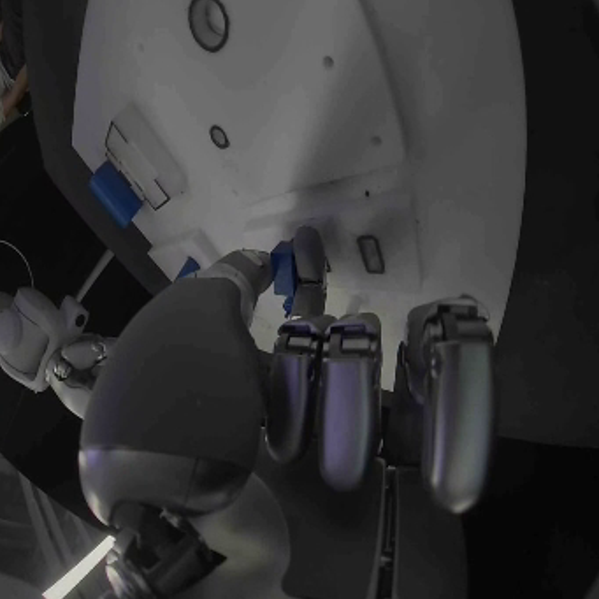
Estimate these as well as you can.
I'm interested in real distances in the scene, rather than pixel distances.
line length point x=415, y=232 to point x=129, y=81 ... 20.1 centimetres
point x=415, y=232 z-depth ... 11.3 centimetres
camera-to-point x=185, y=58 distance ... 8.7 centimetres
depth of point x=346, y=136 ... 9.2 centimetres
